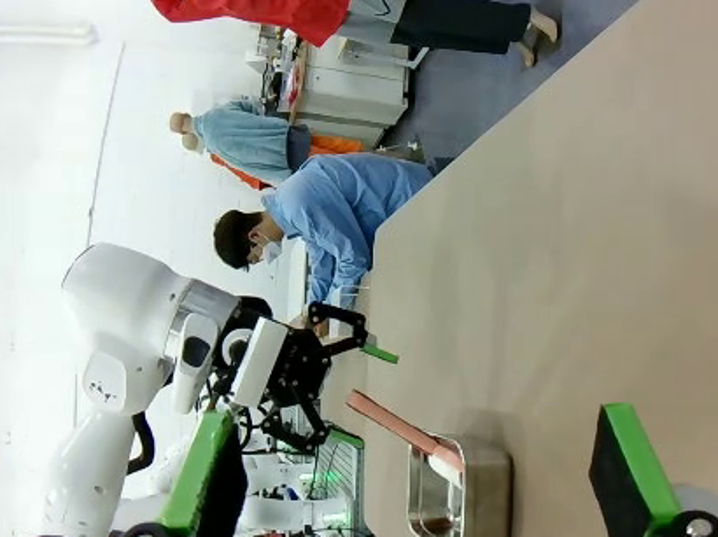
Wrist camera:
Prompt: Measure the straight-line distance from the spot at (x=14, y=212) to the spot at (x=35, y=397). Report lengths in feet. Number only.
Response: 4.0

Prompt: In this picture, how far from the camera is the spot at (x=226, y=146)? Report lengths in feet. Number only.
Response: 11.8

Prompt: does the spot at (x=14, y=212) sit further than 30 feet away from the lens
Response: No

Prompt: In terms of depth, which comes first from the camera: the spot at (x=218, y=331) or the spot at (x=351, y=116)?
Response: spot at (x=218, y=331)

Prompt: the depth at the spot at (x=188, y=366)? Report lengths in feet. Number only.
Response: 1.8

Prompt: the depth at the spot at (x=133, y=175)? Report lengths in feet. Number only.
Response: 13.4

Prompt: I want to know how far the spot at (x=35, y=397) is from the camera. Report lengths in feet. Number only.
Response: 12.2

